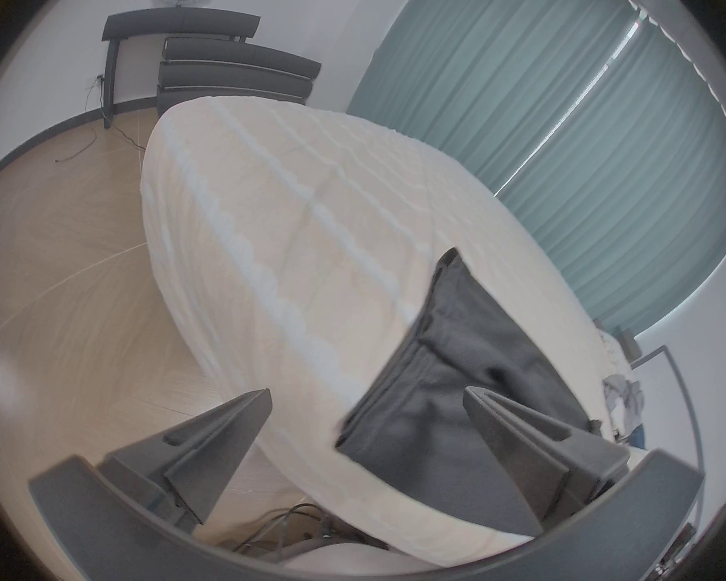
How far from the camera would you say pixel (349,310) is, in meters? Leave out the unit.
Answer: 0.137
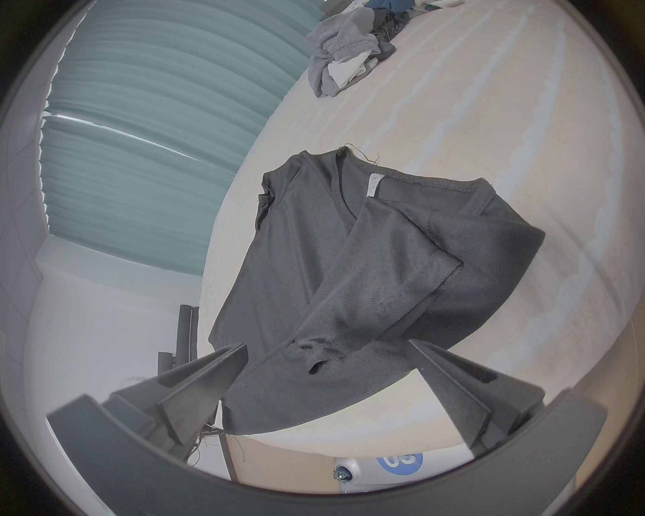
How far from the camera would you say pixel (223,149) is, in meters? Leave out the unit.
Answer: 1.221
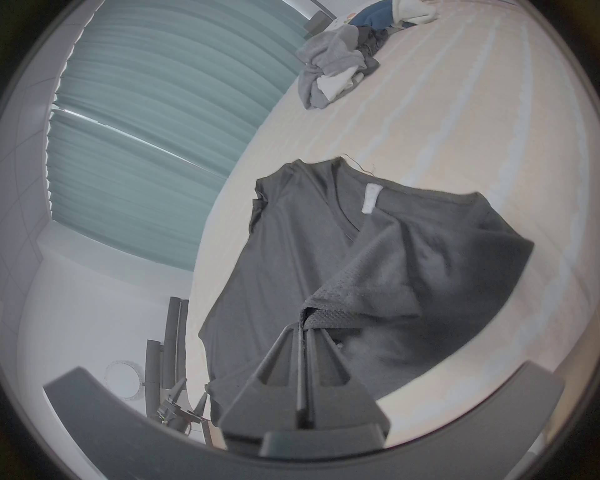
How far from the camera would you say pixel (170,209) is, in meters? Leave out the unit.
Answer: 1.535
